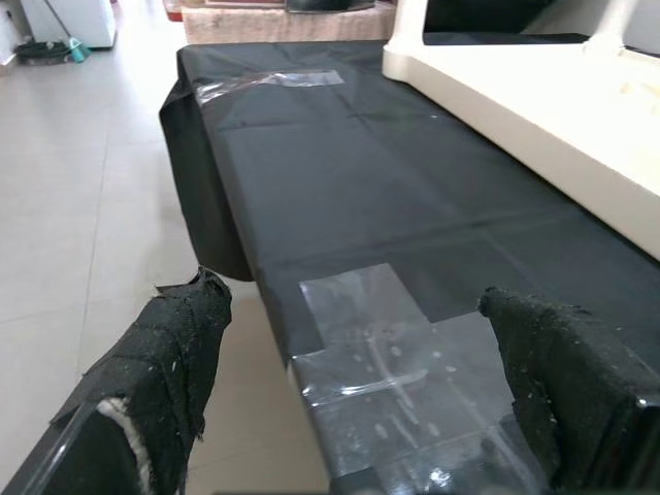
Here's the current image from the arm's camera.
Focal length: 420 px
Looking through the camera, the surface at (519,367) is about 3 inches away.
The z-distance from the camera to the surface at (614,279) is 10 inches.
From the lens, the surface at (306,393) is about 7 inches away.
